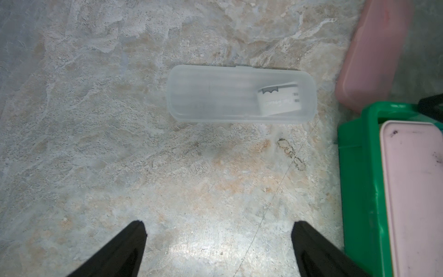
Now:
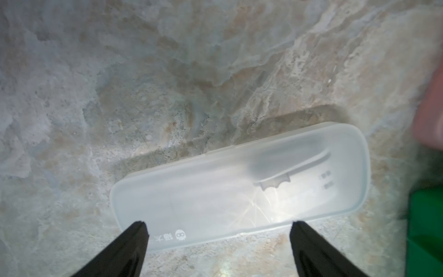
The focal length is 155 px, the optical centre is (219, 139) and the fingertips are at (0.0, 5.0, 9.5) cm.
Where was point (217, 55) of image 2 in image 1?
[249, 30]
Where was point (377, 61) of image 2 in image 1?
[317, 58]
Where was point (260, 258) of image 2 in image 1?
[251, 156]
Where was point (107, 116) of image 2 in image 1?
[182, 37]
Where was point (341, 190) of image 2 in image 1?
[303, 106]
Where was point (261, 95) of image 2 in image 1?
[266, 54]
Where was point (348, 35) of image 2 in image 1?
[306, 44]
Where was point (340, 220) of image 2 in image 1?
[302, 138]
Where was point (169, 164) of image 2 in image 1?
[211, 66]
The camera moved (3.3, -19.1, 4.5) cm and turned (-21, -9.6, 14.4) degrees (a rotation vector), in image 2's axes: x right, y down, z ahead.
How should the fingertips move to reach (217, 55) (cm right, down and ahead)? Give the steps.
In image 1: (249, 30)
Lens distortion: small, but non-square pixels can throw off triangulation
Estimated depth ≈ 12.1 cm
Right of the camera ≈ -0.2 cm
Down from the camera ≈ -6.2 cm
From the fingertips = (right, down, depth) - fingertips = (-0.2, -6.2, 12.1) - (0.0, 5.0, 9.5) = (-0.2, -11.2, 2.6) cm
If I closed now, would that point be between the fingertips? no
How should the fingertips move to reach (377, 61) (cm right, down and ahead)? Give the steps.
In image 1: (317, 58)
Lens distortion: small
Without the rotation = (317, 58) rotated by (21, 9.6, -14.4) degrees = (364, -107)
Shift in y = -107 - 61 = -168 px
Pixels from centre = -107 - 139 = -246 px
Depth = (focal length * move down - pixels from centre * move ahead) / shift = (155 * (-19.1) - (-246) * 4.5) / (-168) = (-2960.5 - (-1107)) / (-168) = -1853.5 / (-168) = 11.0 cm
Right of the camera ≈ 11.2 cm
Down from the camera ≈ -5.2 cm
From the fingertips = (right, down, depth) - fingertips = (11.2, -5.2, 11.0) - (0.0, 5.0, 9.5) = (11.2, -10.2, 1.5) cm
If I closed now, would that point be between the fingertips? no
